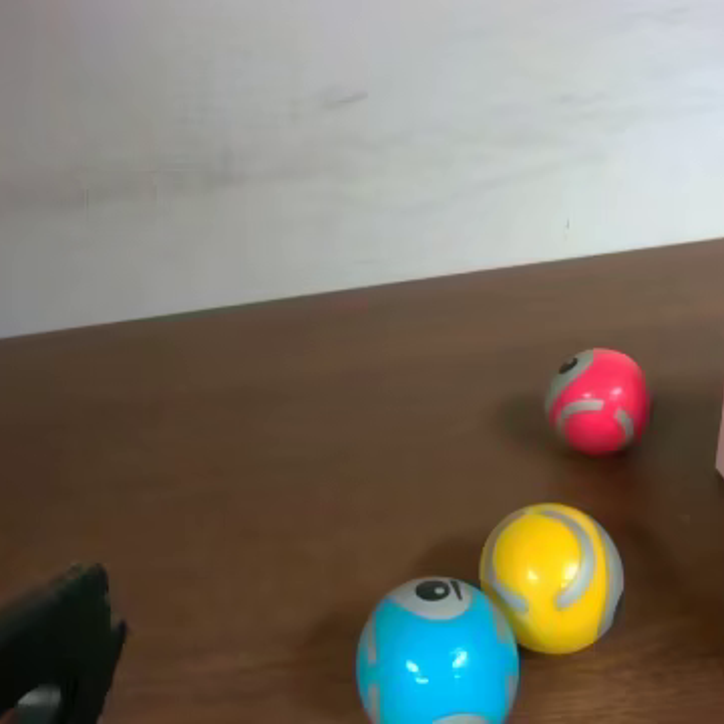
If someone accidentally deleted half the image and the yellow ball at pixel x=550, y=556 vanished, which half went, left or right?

right

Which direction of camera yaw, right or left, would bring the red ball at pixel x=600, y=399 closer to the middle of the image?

right

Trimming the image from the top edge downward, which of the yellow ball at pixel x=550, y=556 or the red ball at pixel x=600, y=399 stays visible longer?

the yellow ball

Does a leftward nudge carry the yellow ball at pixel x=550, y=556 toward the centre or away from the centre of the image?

toward the centre

